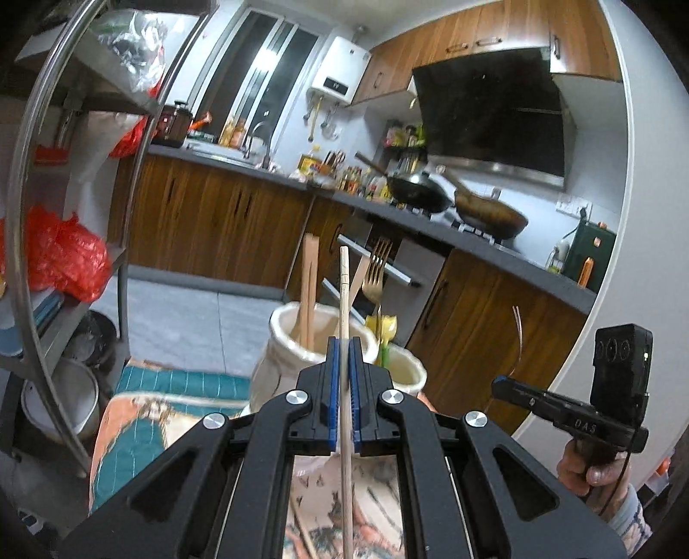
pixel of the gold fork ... (377, 275)
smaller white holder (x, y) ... (407, 370)
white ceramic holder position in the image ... (280, 344)
